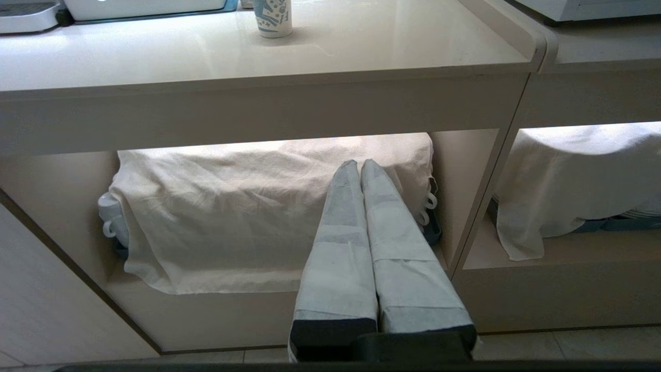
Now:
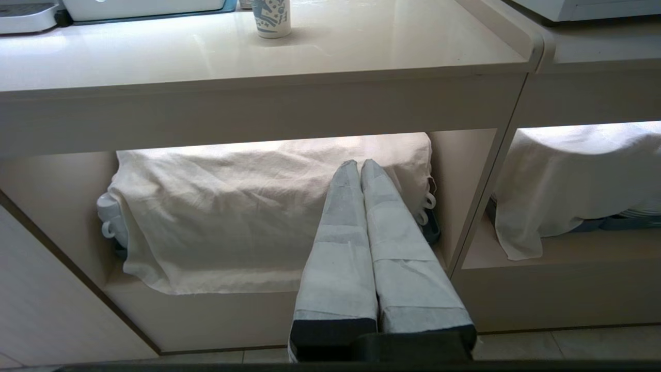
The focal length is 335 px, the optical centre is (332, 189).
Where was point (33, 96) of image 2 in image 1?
[34, 96]
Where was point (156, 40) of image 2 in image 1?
[157, 39]
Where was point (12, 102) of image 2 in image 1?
[13, 102]
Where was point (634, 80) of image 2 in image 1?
[638, 80]
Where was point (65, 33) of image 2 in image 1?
[67, 33]
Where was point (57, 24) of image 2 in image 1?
[58, 23]
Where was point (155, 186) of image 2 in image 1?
[156, 185]
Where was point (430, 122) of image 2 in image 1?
[432, 122]
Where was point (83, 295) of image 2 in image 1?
[84, 295]
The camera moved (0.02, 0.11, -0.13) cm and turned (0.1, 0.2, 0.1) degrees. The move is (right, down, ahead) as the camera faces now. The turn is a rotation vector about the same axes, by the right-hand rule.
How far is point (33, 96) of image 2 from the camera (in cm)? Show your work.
In image 1: (34, 96)
Lens distortion: small
Without the rotation = (34, 96) rotated by (-0.1, -0.2, -0.1) degrees = (32, 97)
Shift in x = 32 - 33 = -1 px, too small to triangulate
Depth: about 43.0 cm
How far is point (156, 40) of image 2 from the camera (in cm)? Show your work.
In image 1: (157, 39)
Lens distortion: small
Without the rotation = (157, 39) rotated by (-0.1, -0.2, -0.1) degrees = (155, 40)
Shift in x = 155 - 156 = -1 px, too small to triangulate
Depth: about 54.4 cm
